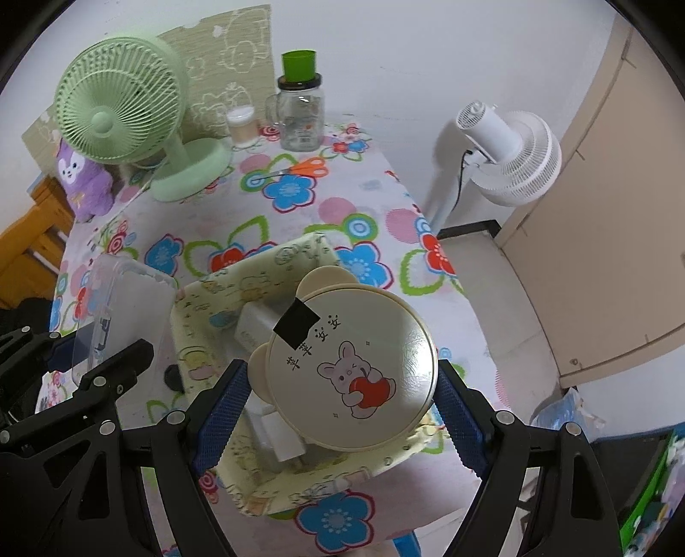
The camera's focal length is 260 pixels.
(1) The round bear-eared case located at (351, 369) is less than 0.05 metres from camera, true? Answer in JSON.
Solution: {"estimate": false}
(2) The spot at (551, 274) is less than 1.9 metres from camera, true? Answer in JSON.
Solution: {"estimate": true}
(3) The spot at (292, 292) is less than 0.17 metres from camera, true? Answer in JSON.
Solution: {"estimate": false}
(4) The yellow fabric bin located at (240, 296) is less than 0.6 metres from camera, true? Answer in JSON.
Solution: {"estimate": true}
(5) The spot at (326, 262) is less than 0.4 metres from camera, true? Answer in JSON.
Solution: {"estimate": true}
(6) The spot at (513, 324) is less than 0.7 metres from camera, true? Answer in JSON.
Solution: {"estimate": false}
